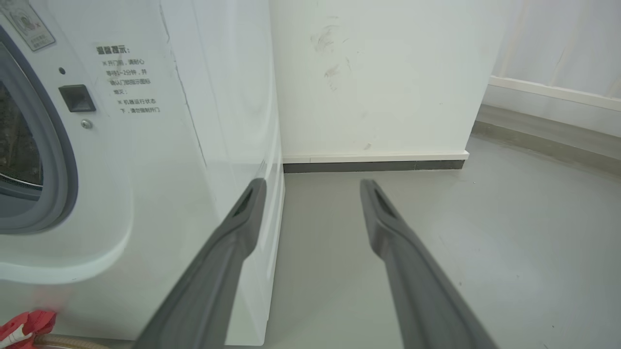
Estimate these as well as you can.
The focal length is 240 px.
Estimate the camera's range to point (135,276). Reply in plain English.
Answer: Point (135,276) sits about 30.3 cm away.
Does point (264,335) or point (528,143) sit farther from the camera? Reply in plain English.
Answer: Point (528,143), I'd say.
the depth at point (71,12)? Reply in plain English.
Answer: I'd say 14.0 cm.
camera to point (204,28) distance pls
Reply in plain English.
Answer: It's about 20.7 cm away.
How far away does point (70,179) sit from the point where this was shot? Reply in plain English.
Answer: That's 24.1 cm.
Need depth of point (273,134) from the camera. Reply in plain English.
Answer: Somewhere near 61.4 cm.
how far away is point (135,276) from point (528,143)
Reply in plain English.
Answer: I get 146.2 cm.
